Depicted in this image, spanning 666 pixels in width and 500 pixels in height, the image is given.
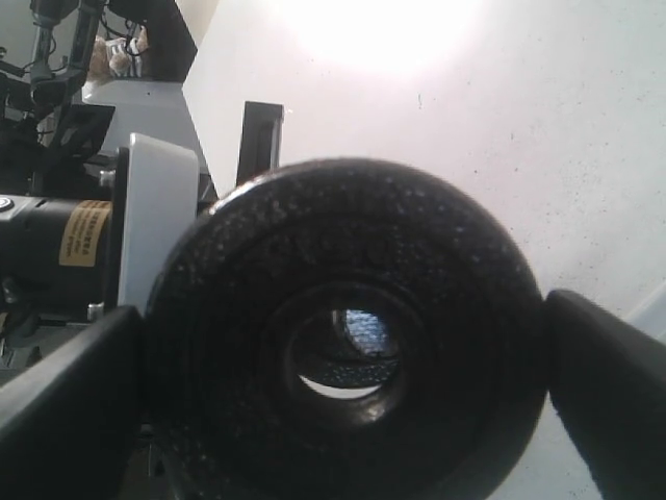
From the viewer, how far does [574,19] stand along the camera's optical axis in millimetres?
352

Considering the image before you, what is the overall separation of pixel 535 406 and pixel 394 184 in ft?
0.164

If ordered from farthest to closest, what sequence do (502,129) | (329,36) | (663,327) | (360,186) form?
(329,36) → (502,129) → (663,327) → (360,186)

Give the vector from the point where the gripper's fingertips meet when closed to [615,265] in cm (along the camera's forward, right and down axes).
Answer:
(17.0, 16.0, -1.0)

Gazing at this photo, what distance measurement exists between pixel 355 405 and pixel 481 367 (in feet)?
0.089

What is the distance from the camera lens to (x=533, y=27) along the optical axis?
0.375 m

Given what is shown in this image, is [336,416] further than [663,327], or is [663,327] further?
[663,327]

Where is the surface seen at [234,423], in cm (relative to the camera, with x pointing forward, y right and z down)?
(9.7, -1.8, 3.7)

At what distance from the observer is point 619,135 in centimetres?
30.9

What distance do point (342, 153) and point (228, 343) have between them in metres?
0.431

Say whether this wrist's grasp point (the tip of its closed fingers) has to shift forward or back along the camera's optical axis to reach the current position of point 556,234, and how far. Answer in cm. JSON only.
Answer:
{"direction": "forward", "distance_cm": 20.2}

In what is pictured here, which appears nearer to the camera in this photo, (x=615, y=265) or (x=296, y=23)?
(x=615, y=265)

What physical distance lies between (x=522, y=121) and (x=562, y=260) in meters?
0.106

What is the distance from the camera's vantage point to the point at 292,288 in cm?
9.4

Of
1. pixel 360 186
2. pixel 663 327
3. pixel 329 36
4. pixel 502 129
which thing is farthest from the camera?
pixel 329 36

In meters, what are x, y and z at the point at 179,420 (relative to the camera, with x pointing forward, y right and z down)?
(0.097, -0.029, 0.037)

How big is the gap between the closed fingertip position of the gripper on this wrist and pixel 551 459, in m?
0.231

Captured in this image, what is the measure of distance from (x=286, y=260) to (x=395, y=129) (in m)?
0.386

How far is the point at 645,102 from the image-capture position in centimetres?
30.3

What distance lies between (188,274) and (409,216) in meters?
0.041

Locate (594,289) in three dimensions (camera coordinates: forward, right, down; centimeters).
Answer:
(29.6, 15.0, 3.6)

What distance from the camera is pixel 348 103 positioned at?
1.741ft

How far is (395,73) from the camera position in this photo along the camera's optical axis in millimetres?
482

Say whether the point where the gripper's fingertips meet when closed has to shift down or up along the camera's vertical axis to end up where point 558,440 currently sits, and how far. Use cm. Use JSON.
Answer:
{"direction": "down", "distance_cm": 8.8}

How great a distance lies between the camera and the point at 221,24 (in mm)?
902

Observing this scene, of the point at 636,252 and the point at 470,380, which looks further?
the point at 636,252

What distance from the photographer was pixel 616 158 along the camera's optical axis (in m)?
0.307
